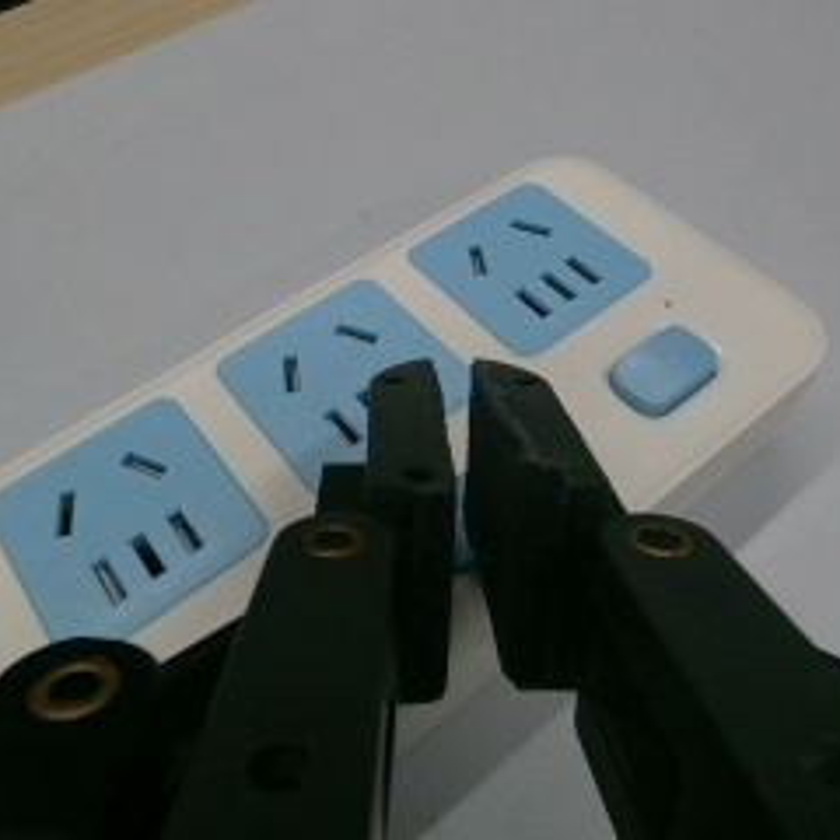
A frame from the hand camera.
**Suppose a robot must pull the power strip, not push it, so it ends up further off-centre in the image. Which side of the power strip should the gripper hold, left or right?
a) right
b) left**
b

**If the power strip is towed to the left on screen, is it being pulled toward the blue switch?
a) yes
b) no**
b

**If you guide a person facing the camera toward the blue switch by clock directions, with 12 straight ahead, is it closer to 9 o'clock or 3 o'clock?
a) 3 o'clock
b) 9 o'clock**
b

